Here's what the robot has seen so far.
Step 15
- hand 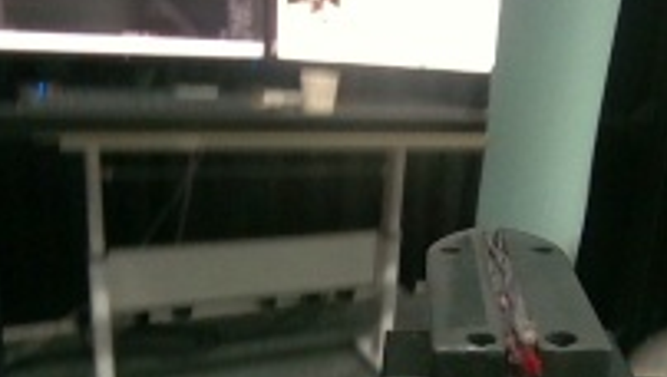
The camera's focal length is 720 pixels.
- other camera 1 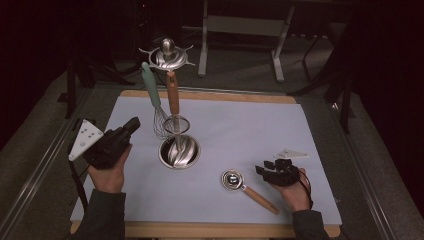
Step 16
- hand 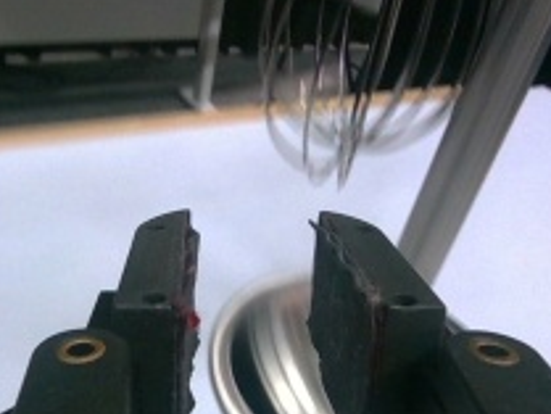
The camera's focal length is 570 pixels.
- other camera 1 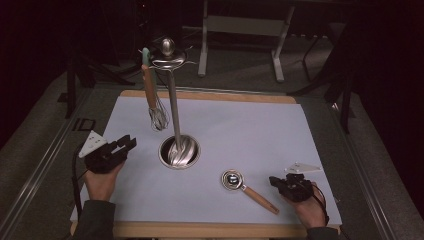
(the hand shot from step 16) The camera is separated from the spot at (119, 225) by 0.3 metres.
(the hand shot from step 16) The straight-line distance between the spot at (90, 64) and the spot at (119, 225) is 1.9 metres.
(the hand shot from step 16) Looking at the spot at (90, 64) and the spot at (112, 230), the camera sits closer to the spot at (112, 230).
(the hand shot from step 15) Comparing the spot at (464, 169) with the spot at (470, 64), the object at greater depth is the spot at (464, 169).
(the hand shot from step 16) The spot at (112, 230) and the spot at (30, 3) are 1.4 metres apart.
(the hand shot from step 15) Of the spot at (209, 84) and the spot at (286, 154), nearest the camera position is the spot at (209, 84).
